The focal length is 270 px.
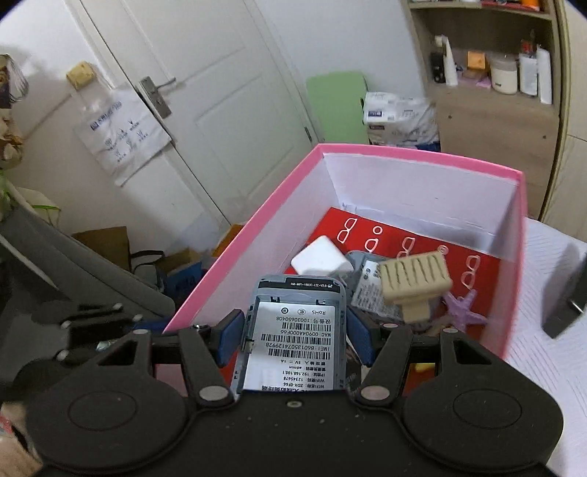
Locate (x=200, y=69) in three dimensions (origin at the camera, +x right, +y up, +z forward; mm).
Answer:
(-424, 838, 988)

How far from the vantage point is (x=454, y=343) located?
3.05 inches

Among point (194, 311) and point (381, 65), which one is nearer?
point (194, 311)

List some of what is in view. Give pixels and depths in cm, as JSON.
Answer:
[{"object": "barcode label", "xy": [294, 338], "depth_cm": 11.5}, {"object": "beige comb-like clip", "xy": [415, 284], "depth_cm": 18.4}, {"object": "white charger block", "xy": [321, 262], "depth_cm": 24.6}, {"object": "pink cardboard box", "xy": [242, 235], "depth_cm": 22.8}]

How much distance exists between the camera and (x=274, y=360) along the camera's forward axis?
0.356ft

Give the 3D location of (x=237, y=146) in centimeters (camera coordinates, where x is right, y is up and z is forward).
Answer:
(-28.7, 54.4, 129.7)

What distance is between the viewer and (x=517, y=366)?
0.545 feet

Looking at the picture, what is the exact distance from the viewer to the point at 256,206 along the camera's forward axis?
1.518m

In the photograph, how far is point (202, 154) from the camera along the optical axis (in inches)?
45.77

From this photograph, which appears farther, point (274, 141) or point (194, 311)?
point (274, 141)

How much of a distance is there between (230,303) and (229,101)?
1252 millimetres

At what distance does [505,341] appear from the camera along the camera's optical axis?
10.5 centimetres

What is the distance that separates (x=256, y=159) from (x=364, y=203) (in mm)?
1237

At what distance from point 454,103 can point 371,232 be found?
826 millimetres

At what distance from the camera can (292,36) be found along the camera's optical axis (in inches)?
46.08

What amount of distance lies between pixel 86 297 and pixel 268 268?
66.7 centimetres

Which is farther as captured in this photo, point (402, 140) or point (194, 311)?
point (402, 140)

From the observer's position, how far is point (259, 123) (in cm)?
135.9
